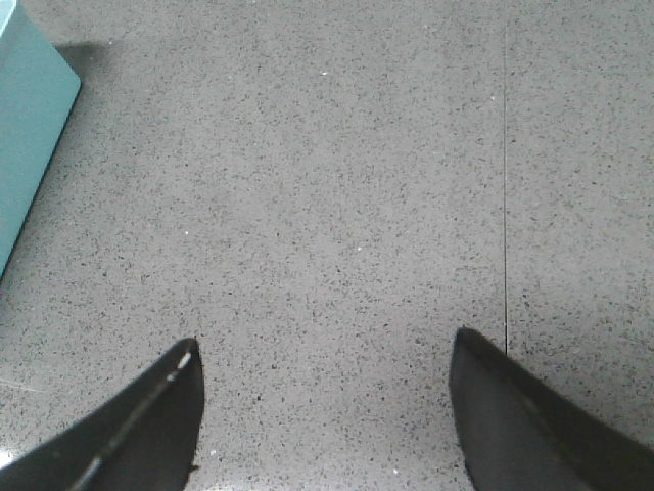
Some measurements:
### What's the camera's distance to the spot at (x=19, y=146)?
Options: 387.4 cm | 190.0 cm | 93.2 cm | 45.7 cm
45.7 cm

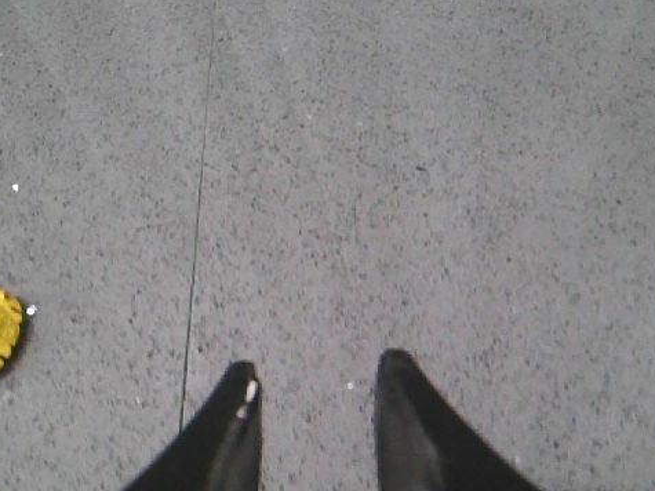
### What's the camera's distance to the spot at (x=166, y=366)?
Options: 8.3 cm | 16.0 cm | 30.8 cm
30.8 cm

